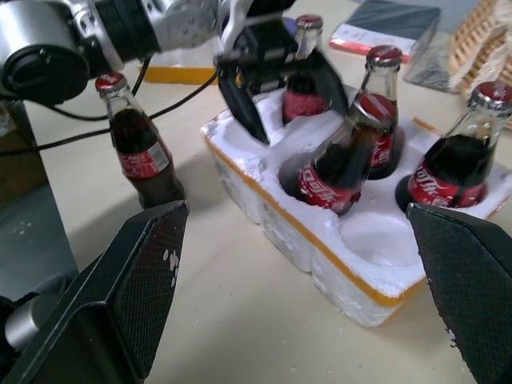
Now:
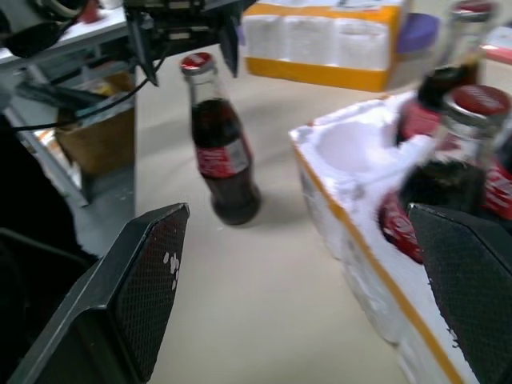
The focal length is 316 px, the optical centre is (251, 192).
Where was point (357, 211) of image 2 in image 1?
[263, 179]
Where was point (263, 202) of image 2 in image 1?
[186, 193]
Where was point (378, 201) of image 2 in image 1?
[276, 169]
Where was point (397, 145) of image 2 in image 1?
[284, 125]
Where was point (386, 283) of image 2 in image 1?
[294, 224]
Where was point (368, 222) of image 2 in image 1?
[273, 185]
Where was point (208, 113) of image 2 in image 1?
[126, 123]
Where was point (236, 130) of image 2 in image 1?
[153, 134]
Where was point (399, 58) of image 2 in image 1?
hidden
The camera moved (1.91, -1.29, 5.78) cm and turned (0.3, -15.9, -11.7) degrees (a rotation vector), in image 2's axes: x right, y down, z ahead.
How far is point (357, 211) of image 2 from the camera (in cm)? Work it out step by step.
In image 1: (263, 179)
Lens distortion: small
Without the rotation = (263, 179) rotated by (-0.3, 15.9, 11.7) degrees = (356, 192)
Disparity in y = 192 - 211 = -19 px
Pixels from centre = 192 - 192 = 0 px
Depth = (focal length · move down - pixels from centre · move ahead) / disparity = (316 · (-1.29) - 0 · 5.78) / (-19) = (-407.64 - 0) / (-19) = -407.64 / (-19) = 21.5 cm
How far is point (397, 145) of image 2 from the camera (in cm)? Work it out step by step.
In image 1: (284, 125)
Lens distortion: small
Without the rotation = (284, 125) rotated by (-0.3, 15.9, 11.7) degrees = (391, 140)
Disparity in x = 391 - 397 = -6 px, too small to triangulate
Depth by eye ≈ 27.7 cm
